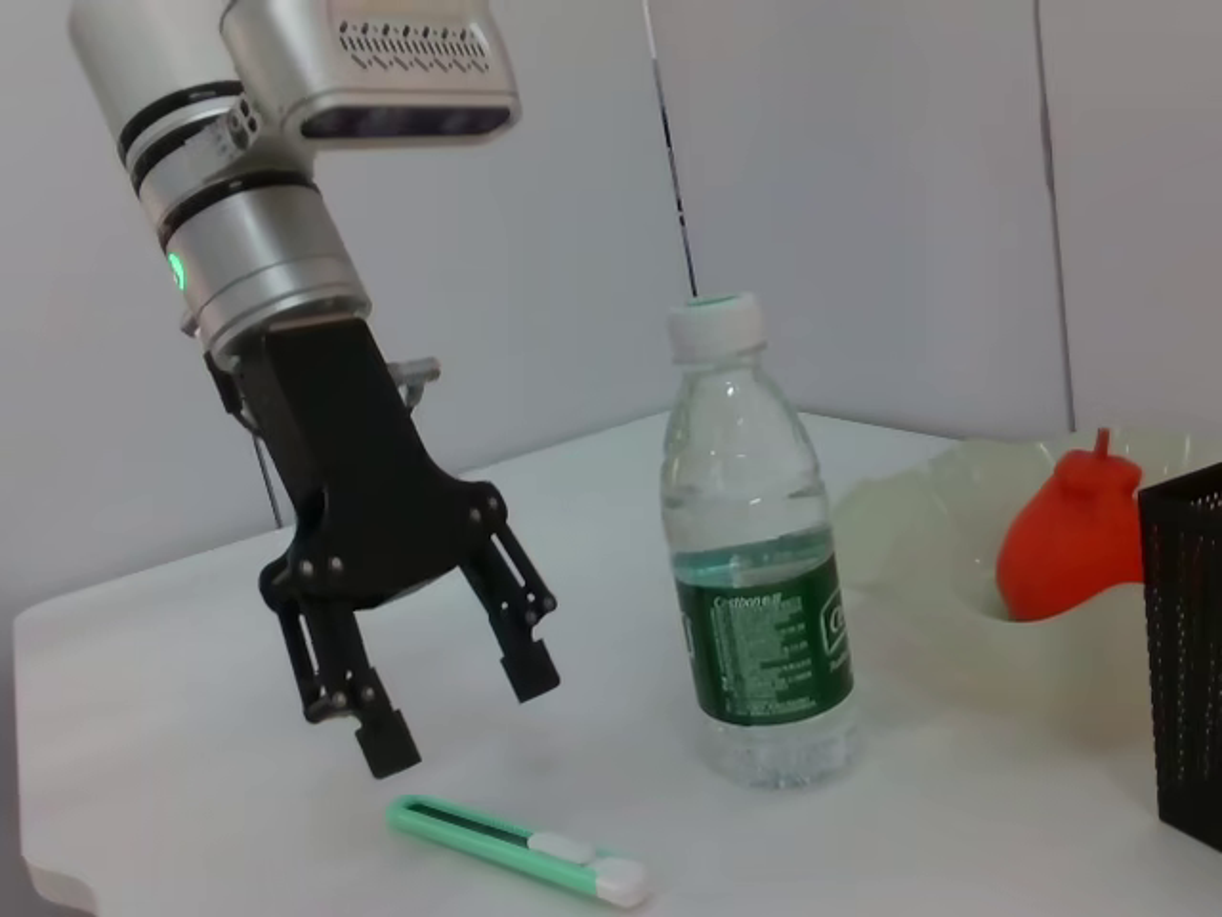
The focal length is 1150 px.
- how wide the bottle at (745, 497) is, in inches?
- 2.2 in
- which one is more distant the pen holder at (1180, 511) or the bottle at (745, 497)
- the bottle
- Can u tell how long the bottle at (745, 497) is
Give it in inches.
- 6.9 in
